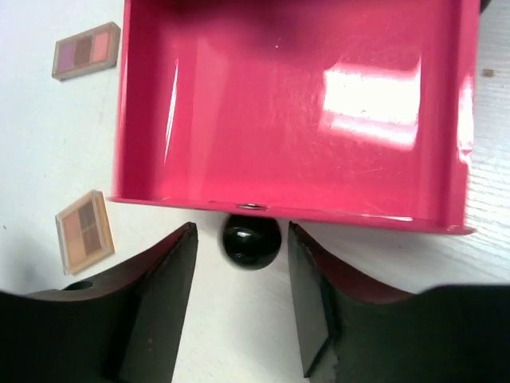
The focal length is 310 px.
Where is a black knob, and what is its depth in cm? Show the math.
Pixel: (252, 238)
Edge pixels: (222, 240), (280, 245)
Apparent span = √((280 − 222)² + (245 − 240)²) = 58 px
Real span ≈ 2.9 cm
Distance from the camera = focal length × real span ÷ apparent span = 310 × 2.9 ÷ 58 = 15.5 cm
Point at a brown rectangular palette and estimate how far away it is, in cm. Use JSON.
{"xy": [88, 52], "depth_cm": 35.7}
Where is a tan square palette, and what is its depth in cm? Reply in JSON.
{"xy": [85, 239], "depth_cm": 32.2}
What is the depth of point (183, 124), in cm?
19.3
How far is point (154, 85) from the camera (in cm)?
19.3
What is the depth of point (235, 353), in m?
0.23
